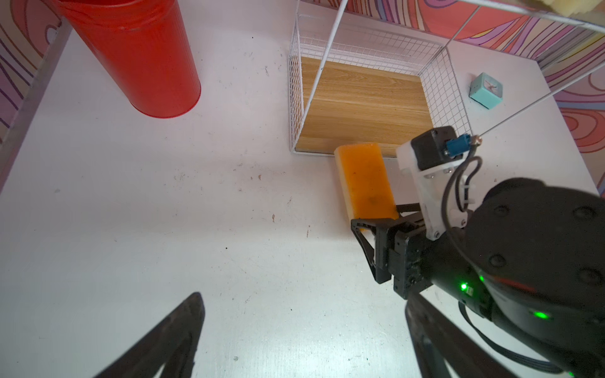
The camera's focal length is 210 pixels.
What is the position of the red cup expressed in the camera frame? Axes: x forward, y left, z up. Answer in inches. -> (8.4, 6.8, 5.6)
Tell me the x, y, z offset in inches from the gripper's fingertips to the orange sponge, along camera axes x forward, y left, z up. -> (8.1, -3.3, 2.8)
